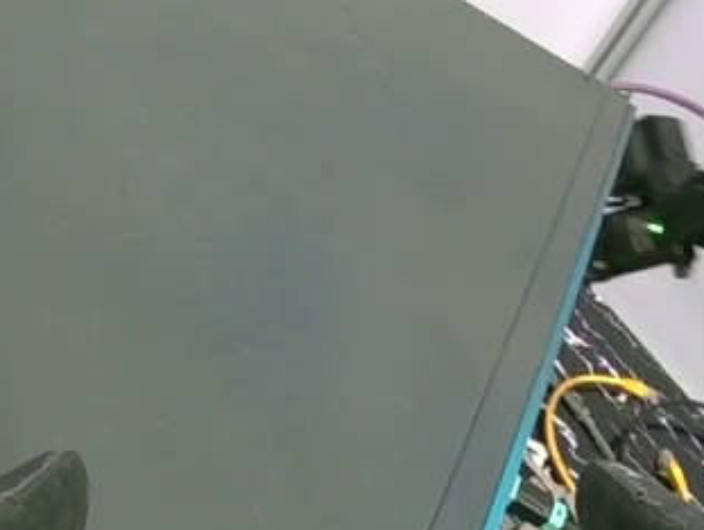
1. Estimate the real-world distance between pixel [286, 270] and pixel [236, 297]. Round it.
0.03m
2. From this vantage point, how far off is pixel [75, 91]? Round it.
0.35m
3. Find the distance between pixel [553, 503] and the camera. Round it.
0.73m
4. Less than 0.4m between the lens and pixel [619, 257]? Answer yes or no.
no
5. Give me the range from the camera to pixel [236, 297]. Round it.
0.30m
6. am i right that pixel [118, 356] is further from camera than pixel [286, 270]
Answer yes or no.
no
